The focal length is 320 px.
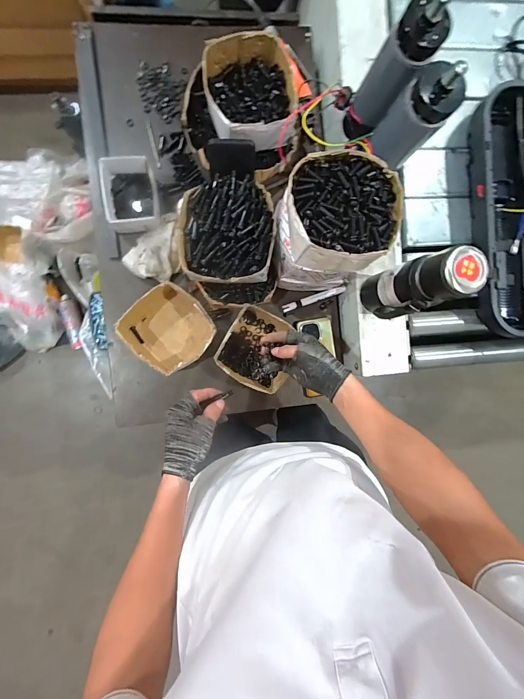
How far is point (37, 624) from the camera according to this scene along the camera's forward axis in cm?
124.2

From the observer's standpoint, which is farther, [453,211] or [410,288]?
[453,211]

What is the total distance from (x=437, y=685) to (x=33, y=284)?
129.0 centimetres

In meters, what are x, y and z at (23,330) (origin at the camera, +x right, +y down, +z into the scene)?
(-0.847, -0.066, 1.135)

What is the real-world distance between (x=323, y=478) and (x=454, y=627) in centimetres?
19.4

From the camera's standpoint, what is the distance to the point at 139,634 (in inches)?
13.31

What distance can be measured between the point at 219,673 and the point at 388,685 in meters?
0.105

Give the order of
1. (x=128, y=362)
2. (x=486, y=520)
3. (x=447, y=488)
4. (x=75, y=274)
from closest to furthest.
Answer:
(x=486, y=520) → (x=447, y=488) → (x=128, y=362) → (x=75, y=274)

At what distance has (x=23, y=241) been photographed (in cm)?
108.3

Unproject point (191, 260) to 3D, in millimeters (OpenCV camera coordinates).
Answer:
(-114, -145, 517)

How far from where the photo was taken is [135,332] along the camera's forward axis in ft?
2.103

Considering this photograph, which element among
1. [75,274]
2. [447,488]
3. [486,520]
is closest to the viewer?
[486,520]

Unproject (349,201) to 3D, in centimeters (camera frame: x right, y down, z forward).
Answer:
(12.0, -20.1, 43.5)

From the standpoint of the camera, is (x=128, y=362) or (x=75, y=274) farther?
(x=75, y=274)

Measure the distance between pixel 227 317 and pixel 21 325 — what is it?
2.966 feet

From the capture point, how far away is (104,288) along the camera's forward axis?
645 mm

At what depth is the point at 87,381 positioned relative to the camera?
4.267 feet

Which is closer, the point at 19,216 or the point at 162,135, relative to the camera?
the point at 162,135

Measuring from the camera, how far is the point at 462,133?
0.658 metres

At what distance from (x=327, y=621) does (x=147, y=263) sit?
0.594 m

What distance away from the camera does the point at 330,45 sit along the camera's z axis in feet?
2.151

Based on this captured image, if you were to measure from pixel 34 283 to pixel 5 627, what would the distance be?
132.6 cm

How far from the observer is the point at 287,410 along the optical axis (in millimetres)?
1181
